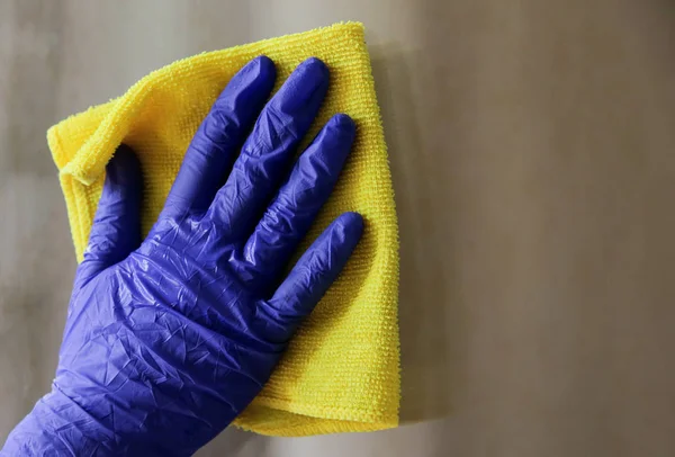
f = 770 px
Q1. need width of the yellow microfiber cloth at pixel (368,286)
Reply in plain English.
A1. It measures about 0.158 m.

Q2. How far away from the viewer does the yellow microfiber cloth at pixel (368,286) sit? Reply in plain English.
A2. Maybe 0.358 m.

